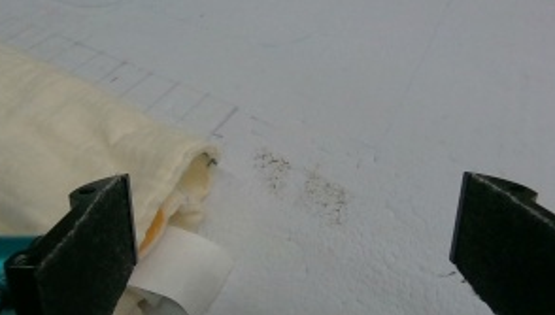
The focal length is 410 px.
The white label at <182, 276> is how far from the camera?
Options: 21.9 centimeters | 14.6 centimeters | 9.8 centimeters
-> 14.6 centimeters
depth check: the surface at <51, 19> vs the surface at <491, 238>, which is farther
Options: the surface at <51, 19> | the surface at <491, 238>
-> the surface at <51, 19>
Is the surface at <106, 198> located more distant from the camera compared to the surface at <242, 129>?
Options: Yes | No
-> No
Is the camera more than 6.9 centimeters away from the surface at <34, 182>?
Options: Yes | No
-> Yes
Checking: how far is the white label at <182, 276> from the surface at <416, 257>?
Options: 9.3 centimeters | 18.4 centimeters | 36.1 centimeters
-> 9.3 centimeters
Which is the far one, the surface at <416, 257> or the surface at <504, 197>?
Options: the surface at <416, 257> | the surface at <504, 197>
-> the surface at <416, 257>
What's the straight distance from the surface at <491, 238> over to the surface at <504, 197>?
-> 1.0 centimeters
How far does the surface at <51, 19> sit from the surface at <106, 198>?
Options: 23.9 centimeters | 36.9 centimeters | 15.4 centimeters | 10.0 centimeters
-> 23.9 centimeters
